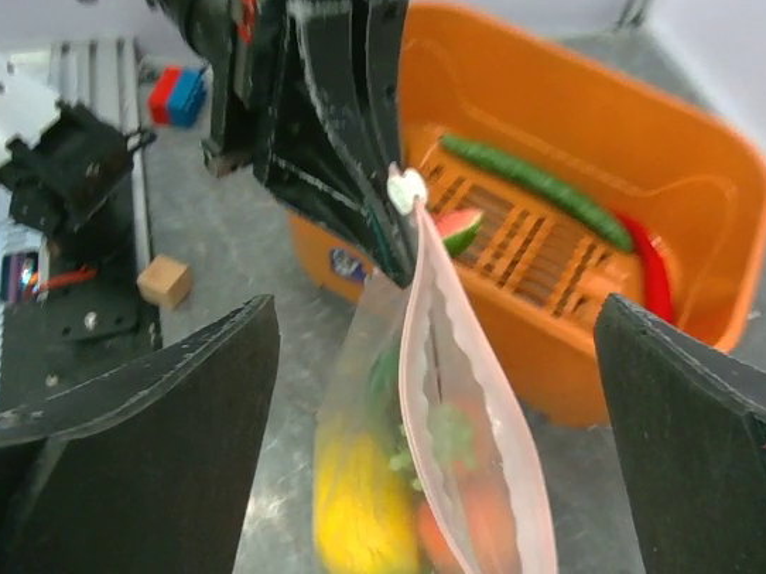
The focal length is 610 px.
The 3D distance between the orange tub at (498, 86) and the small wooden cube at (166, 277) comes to 35.8 centimeters.
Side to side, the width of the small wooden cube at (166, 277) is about 4.0 centimeters.
